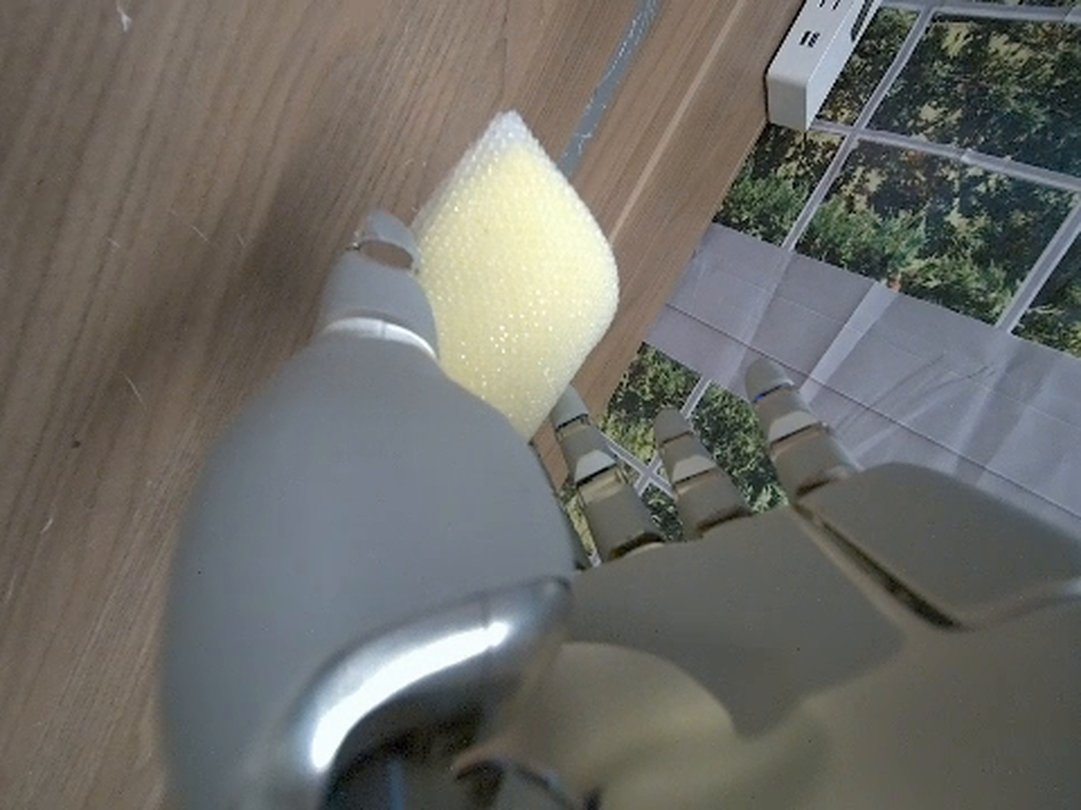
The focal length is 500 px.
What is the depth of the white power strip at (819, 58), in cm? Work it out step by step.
True size ≈ 6.1 cm
Opposite edges: (787, 40), (838, 69)
Apparent size = √((838 − 787)² + (69 − 40)²) = 59 px
Distance from the camera = focal length × true size / apparent size = 500 × 6.1 / 59 = 51.7 cm
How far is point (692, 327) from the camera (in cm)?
57.2
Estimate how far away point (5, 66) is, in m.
0.15
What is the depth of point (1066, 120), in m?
0.43
